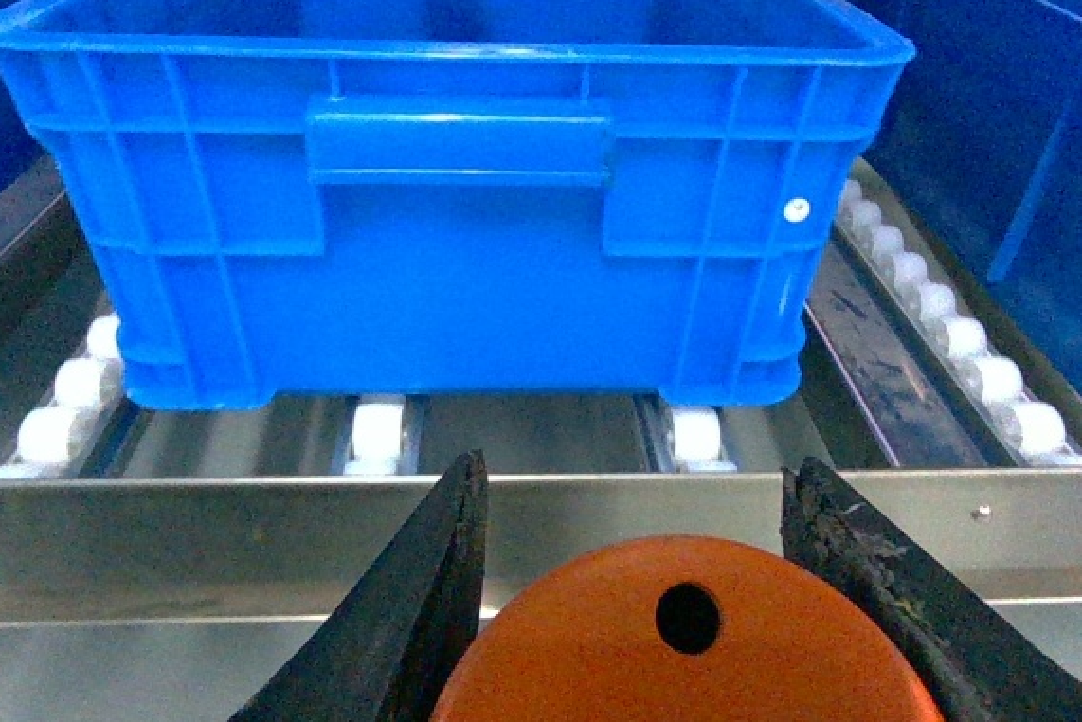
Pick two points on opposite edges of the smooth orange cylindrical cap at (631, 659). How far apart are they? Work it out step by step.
Physical size ≈ 3.8 cm
Endpoints: (463, 659), (902, 659)
Size in pixels = 902 - 463 = 439 px
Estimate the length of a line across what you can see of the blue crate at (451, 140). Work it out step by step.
Physical size ≈ 29.3 cm
Endpoints: (45, 145), (869, 136)
Size in pixels = sqrt((869 - 45)^2 + (145 - 136)^2) = 824 px
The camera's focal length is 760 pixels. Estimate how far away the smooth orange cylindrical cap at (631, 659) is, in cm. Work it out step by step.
Depth = focal length * physical size / size in pixels = 760 * 3.8 / 439 = 6.6 cm
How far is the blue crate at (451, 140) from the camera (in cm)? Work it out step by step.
Depth = focal length * physical size / size in pixels = 760 * 29.3 / 824 = 27.0 cm
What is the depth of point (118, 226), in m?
0.28
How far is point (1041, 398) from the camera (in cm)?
39.6
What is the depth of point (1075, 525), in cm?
30.8
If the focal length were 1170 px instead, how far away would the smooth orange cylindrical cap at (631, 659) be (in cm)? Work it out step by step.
Depth = focal length * physical size / size in pixels = 1170 * 3.8 / 439 = 10.1 cm
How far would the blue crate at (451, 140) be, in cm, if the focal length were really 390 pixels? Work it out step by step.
Depth = focal length * physical size / size in pixels = 390 * 29.3 / 824 = 13.9 cm
